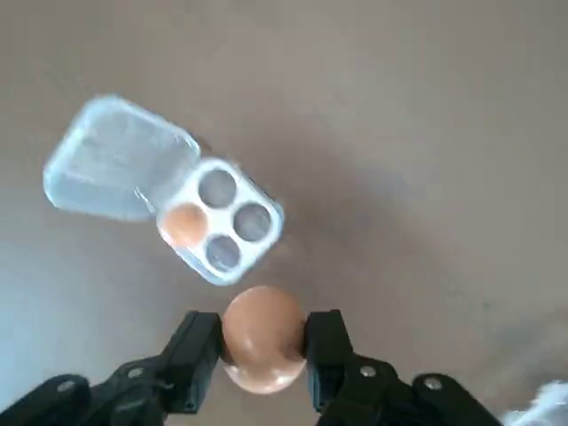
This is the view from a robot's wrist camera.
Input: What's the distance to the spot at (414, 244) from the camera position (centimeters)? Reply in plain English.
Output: From where the picture was taken, the spot at (414, 244) is about 34cm away.
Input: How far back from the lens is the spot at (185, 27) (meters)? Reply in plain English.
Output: Looking through the camera, the spot at (185, 27) is about 0.33m away.
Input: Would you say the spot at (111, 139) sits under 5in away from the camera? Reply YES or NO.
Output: NO.
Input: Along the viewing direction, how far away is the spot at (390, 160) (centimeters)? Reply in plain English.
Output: From the viewpoint of this photo, the spot at (390, 160) is 33cm away.
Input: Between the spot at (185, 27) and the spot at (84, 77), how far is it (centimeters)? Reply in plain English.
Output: The estimated distance from the spot at (185, 27) to the spot at (84, 77) is 12cm.
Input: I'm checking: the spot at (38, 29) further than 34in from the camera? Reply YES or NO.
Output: NO.
